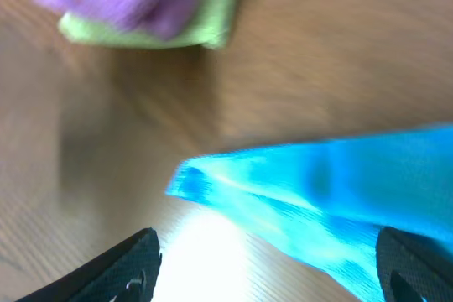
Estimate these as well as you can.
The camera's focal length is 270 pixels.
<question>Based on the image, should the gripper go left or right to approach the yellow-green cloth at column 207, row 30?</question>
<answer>Left.</answer>
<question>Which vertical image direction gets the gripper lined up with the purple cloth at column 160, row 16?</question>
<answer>Up.</answer>
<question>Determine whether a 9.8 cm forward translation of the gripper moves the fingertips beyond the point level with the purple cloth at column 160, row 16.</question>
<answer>No.</answer>
